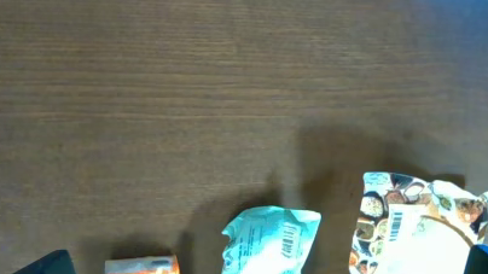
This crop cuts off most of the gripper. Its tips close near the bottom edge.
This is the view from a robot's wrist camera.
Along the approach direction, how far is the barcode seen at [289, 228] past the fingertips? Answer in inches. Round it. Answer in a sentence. Looking down the gripper's axis, the fingertips are behind the barcode seen at [289, 228] by 6 in.
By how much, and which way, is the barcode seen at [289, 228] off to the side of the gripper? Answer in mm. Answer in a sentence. Compared with the fingertips, the barcode seen at [289, 228] sits off to the side by 12 mm to the right.
